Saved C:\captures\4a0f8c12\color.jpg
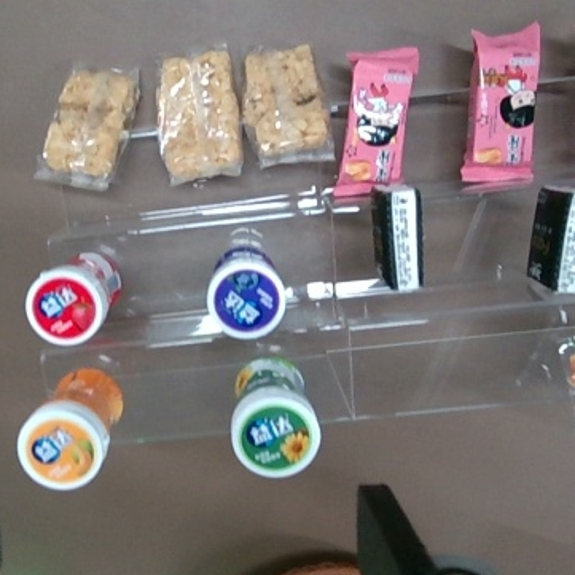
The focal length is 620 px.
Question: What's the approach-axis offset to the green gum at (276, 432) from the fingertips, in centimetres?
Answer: around 21.6cm

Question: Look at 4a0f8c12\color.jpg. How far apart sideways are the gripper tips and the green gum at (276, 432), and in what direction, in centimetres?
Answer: right by 4.2cm

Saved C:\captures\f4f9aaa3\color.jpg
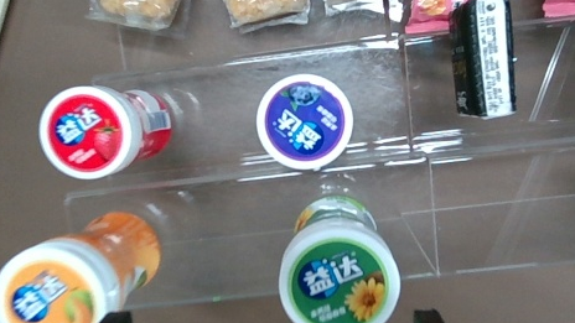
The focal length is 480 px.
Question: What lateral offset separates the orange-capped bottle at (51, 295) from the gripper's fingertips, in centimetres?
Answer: left by 10.9cm

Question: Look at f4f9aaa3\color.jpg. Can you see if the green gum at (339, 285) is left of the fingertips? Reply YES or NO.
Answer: NO

